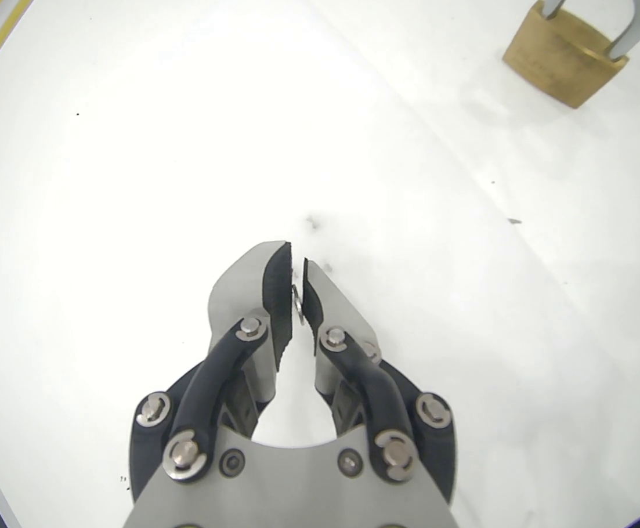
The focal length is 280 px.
Along the viewing direction, how far away is the brass padlock seen at [564, 61]? Roughly is fine.
116 mm
Work out how far pixel [339, 281] is from the camera's viewpoint. Roughly is fine.
154 mm
camera distance: pixel [63, 397] less than pixel [545, 359]?
nope
